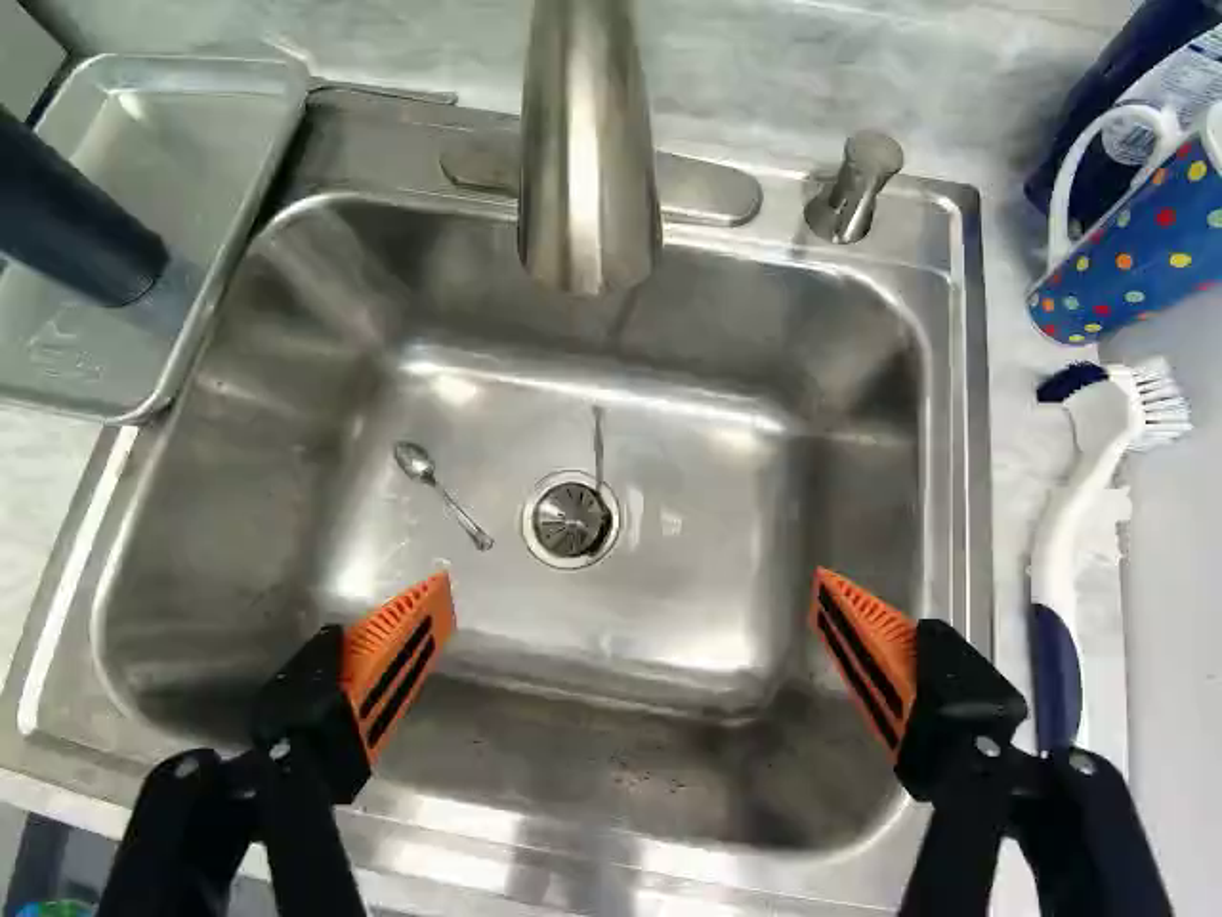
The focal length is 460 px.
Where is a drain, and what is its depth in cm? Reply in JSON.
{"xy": [569, 514], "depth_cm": 52.9}
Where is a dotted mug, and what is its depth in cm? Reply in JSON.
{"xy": [1117, 291], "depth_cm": 28.4}
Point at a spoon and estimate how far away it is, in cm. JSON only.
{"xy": [413, 459], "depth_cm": 52.2}
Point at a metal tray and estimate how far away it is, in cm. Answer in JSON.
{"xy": [180, 138], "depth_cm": 37.7}
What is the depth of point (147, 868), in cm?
7.9
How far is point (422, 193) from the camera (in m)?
0.369
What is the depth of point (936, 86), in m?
0.333
